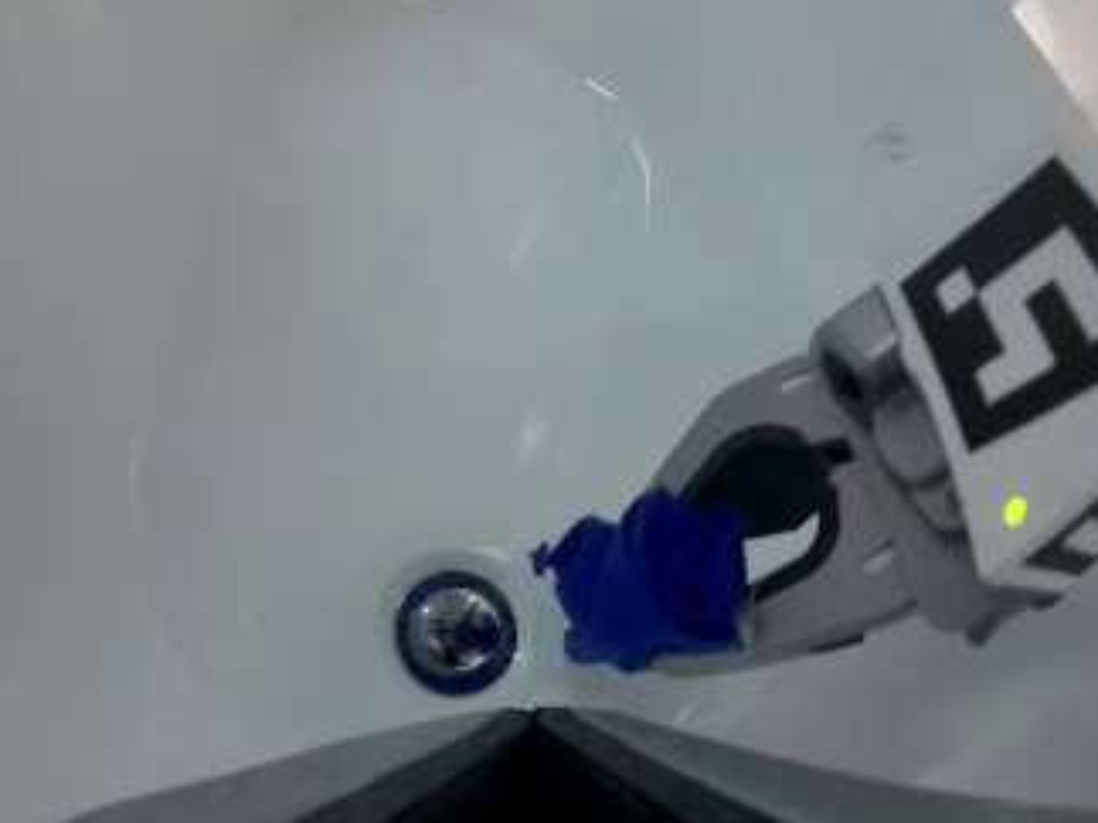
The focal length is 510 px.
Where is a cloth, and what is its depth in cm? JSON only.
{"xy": [640, 590], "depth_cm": 15.0}
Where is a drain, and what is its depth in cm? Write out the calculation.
Pixel: (453, 630)
Endpoints: (455, 569), (455, 695)
Size in the image = 695 - 569 = 126 px
Real size ≈ 6.1 cm
Distance from the camera = focal length * real size / size in the image = 510 * 6.1 / 126 = 24.7 cm
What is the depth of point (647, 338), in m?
0.34
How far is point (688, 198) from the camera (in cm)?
37.1
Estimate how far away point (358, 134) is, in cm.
32.8
